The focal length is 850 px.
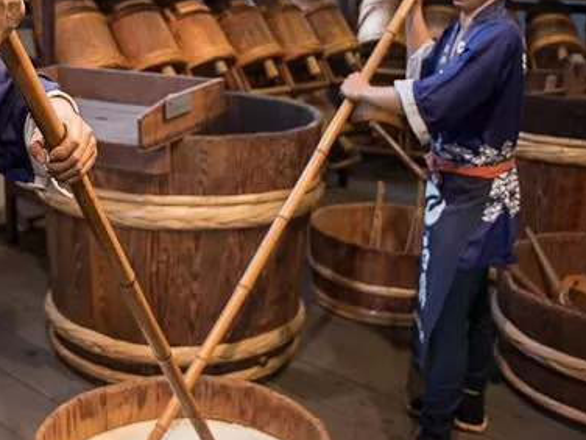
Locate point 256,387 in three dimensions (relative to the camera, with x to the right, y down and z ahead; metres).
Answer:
(-0.10, 0.46, 2.36)

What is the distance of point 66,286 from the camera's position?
3.21 metres

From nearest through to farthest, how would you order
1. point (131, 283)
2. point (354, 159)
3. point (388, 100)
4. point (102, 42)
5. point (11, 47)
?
point (11, 47) → point (131, 283) → point (388, 100) → point (102, 42) → point (354, 159)

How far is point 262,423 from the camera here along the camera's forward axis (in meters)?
2.37

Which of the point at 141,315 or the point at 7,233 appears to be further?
the point at 7,233

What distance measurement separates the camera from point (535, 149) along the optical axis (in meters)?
4.11

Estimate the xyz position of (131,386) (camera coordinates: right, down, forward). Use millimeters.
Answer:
(-445, 460, 2317)

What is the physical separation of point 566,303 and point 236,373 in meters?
1.43

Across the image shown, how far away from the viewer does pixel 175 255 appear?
9.84 feet

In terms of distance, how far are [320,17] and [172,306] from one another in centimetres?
346

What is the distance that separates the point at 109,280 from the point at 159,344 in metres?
1.37

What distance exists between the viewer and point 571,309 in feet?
11.1

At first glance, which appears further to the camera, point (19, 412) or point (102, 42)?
point (102, 42)

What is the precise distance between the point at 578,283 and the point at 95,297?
6.94ft

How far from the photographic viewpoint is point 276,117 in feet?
12.6

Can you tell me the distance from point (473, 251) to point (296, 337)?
1022 millimetres

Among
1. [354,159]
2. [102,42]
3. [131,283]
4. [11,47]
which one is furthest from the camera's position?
[354,159]

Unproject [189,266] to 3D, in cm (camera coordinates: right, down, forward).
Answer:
(-37, 17, 302)

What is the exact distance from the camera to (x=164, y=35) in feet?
14.8

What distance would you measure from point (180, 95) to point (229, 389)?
107 cm

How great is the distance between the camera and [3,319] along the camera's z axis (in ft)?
12.3

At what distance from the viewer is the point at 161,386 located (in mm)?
2348

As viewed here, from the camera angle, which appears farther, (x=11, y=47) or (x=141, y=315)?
(x=141, y=315)
